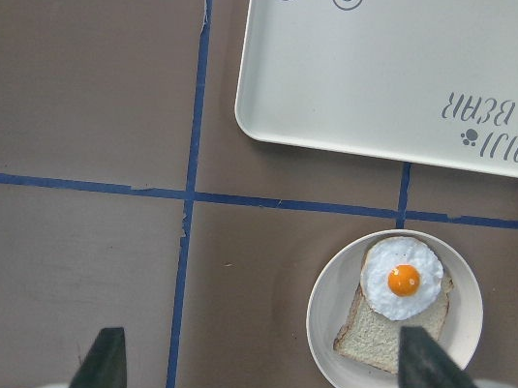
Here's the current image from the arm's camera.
Along the approach direction, how far must the gripper still advance to reach the plate at x=372, y=386 in inches? Answer: Looks like 12.9 inches.
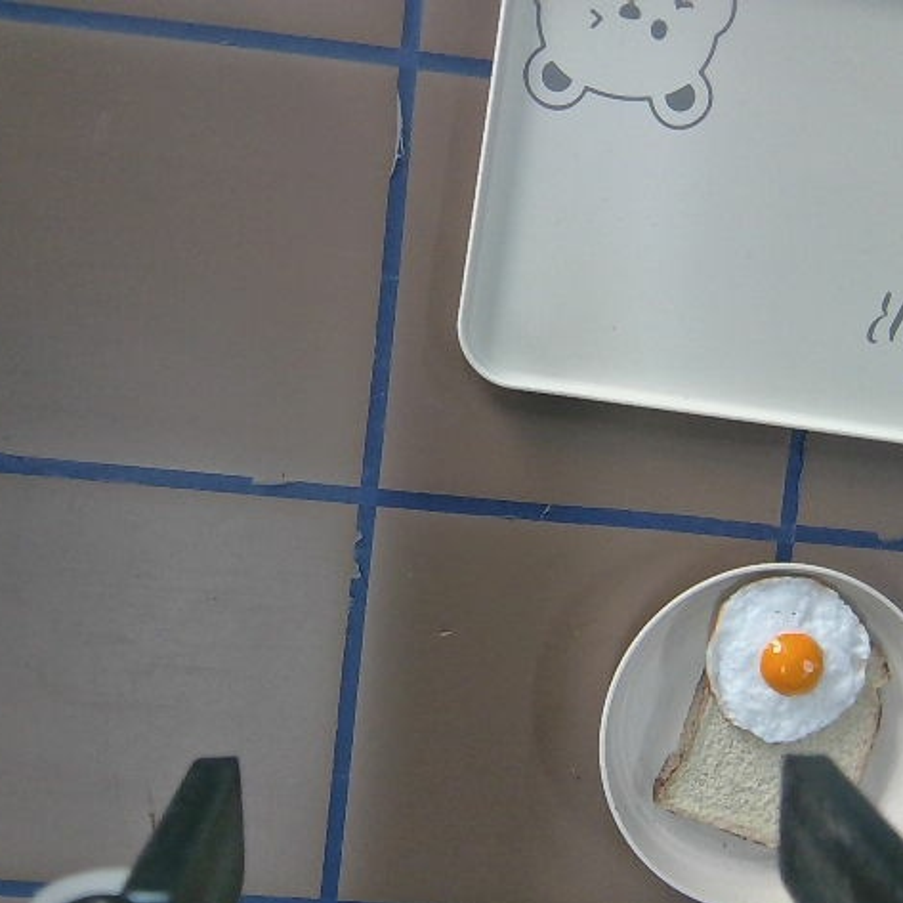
Along the approach direction, how far must the gripper still advance to reach the bread in inches? Answer: Looks like 12.6 inches.
